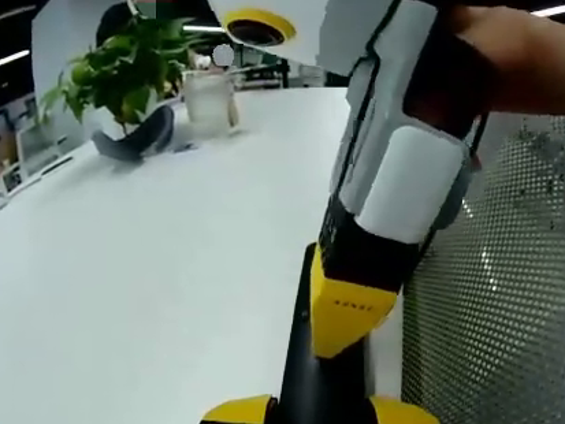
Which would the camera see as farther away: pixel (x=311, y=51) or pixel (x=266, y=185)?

pixel (x=266, y=185)

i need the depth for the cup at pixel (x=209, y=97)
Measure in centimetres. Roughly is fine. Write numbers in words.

fifty-two centimetres

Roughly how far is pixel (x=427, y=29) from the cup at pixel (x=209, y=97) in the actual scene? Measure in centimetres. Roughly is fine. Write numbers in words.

fifty-three centimetres

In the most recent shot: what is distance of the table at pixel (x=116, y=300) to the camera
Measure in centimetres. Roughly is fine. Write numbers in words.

nineteen centimetres

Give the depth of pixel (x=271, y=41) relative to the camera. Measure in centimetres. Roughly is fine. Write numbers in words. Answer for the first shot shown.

ten centimetres

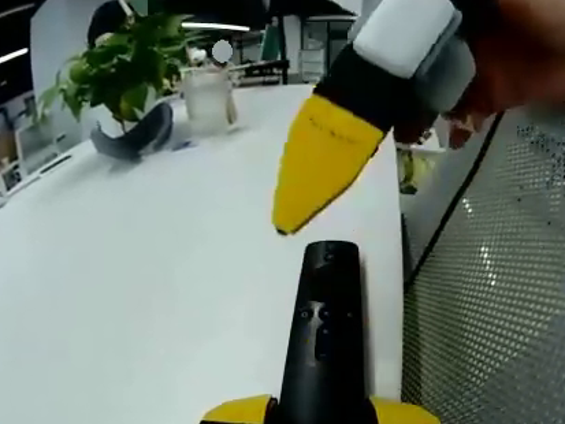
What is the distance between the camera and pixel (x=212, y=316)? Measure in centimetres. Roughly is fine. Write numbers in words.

seventeen centimetres

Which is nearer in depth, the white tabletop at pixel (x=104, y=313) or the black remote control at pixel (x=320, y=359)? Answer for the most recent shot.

the black remote control

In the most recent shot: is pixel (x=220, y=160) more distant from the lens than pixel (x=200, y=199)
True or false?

true

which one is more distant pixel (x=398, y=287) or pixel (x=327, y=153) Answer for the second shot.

pixel (x=398, y=287)

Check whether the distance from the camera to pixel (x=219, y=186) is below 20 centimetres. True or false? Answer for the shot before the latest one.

false

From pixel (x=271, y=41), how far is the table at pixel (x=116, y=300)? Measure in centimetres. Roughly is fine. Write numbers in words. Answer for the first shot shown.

twenty centimetres

